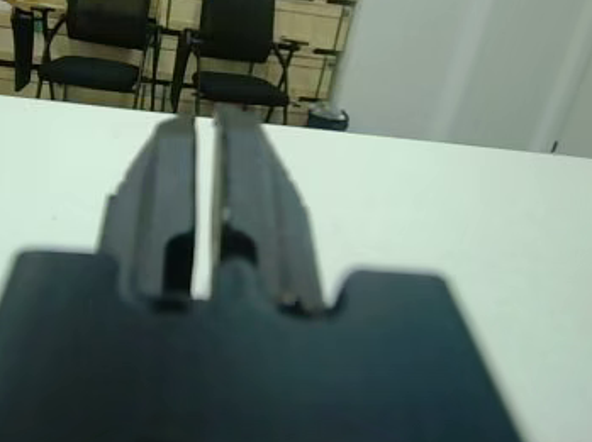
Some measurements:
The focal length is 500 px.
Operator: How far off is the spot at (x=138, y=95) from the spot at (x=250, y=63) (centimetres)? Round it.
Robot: 65 cm
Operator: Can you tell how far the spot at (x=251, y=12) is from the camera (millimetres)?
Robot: 2514 mm
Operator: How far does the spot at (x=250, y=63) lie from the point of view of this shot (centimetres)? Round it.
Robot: 271 cm
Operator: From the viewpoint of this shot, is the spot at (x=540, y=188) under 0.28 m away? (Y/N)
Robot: N
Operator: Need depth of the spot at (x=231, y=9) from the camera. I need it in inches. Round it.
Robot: 98 in
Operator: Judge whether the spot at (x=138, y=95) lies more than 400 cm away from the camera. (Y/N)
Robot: N
